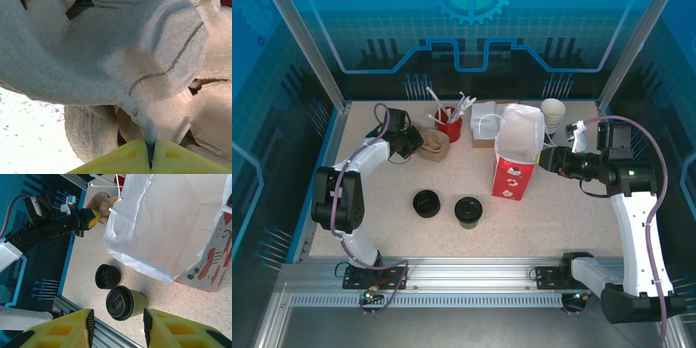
Tell me how far into the scene the pulp cup carrier near (155, 34) sits, measured from the camera. Tell me briefly.
Answer:
Somewhere near 9.2 cm.
Report the depth value at the spot at pixel (165, 43). Answer in a sentence.
Answer:
It's 9.3 cm away.
depth check: the spot at pixel (110, 145) beyond the spot at pixel (192, 164)? True or false?
Answer:
true
